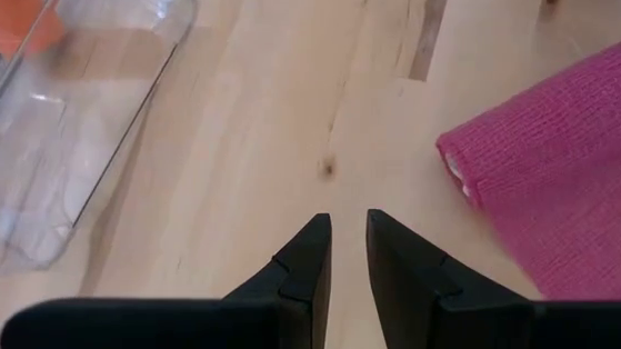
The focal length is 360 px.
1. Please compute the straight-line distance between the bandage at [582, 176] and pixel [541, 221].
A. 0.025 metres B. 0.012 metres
A. 0.025 metres
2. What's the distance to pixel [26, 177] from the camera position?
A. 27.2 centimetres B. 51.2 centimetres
A. 27.2 centimetres
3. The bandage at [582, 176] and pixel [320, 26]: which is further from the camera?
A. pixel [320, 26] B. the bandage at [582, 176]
A. pixel [320, 26]
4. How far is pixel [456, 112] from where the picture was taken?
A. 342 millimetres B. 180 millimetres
B. 180 millimetres
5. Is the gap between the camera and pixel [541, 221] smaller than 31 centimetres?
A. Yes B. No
A. Yes
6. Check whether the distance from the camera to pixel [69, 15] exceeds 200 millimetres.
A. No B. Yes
B. Yes
